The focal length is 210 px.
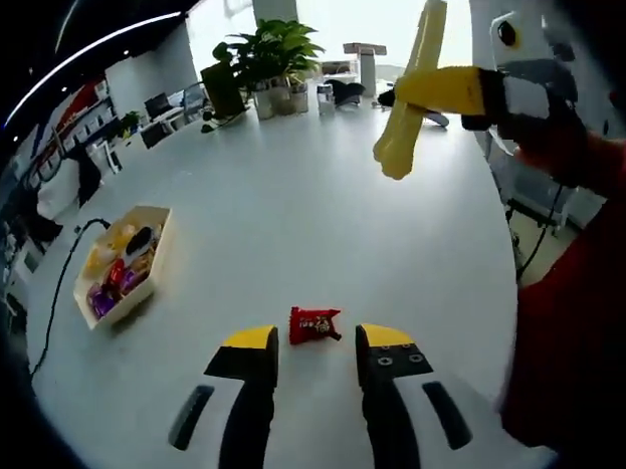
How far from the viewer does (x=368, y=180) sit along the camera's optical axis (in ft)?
0.959

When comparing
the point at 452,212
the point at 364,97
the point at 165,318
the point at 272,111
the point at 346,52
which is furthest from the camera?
the point at 346,52

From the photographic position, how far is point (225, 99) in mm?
646

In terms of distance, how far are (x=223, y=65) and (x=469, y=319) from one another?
0.965 metres

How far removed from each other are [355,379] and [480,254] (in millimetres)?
190

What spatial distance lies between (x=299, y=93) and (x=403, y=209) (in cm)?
53.6

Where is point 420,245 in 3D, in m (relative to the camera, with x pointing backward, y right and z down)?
(-0.204, 0.114, 0.012)

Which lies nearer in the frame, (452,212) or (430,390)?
(430,390)

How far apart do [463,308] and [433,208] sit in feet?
0.457

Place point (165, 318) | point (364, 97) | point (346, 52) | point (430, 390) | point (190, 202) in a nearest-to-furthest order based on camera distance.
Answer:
1. point (430, 390)
2. point (165, 318)
3. point (190, 202)
4. point (364, 97)
5. point (346, 52)

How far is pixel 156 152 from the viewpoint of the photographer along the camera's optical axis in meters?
0.599

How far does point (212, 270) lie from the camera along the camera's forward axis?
0.674 feet

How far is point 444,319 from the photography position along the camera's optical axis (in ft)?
0.480

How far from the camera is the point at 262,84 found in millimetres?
516

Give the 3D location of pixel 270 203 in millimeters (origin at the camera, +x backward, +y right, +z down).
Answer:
(-275, -56, -41)

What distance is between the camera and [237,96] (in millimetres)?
650

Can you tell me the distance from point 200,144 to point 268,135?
229 millimetres

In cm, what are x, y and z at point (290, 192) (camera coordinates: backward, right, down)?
(-28.7, -3.1, -5.8)

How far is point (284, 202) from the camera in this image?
0.273 meters

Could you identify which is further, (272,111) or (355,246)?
(272,111)

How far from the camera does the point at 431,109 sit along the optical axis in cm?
8.3

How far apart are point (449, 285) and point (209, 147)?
58.5cm

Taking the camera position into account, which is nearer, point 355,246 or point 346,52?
point 355,246
